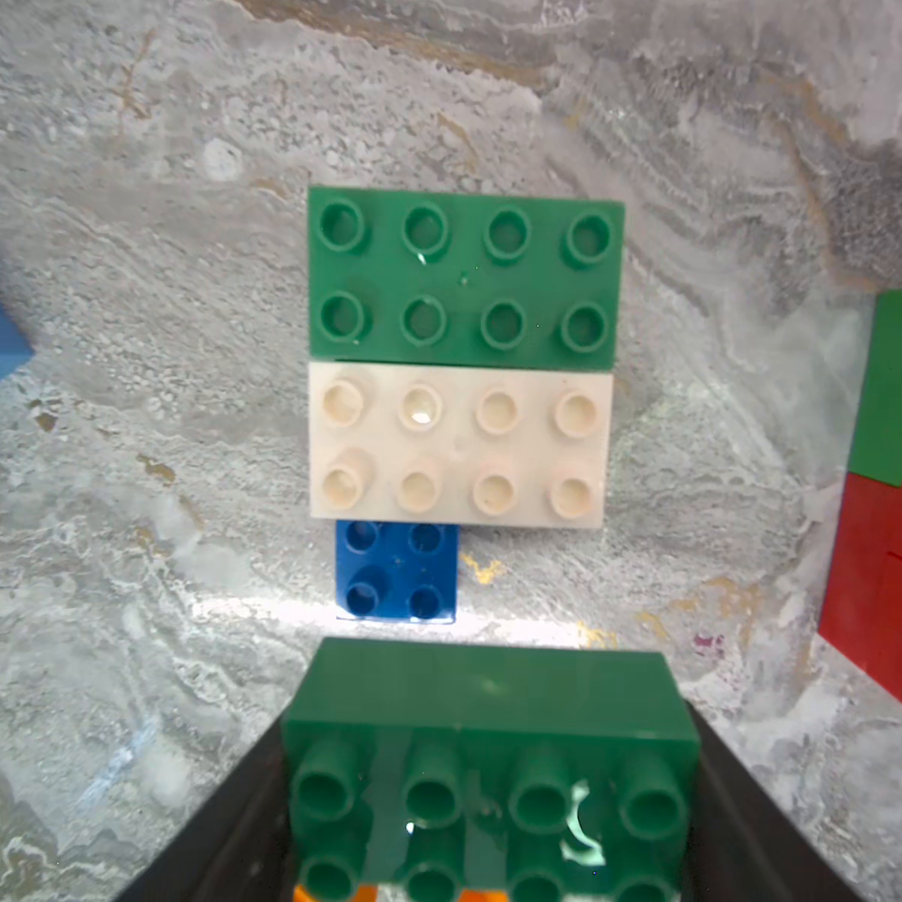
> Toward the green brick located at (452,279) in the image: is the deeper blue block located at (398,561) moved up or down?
up
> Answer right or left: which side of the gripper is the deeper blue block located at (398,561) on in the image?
left
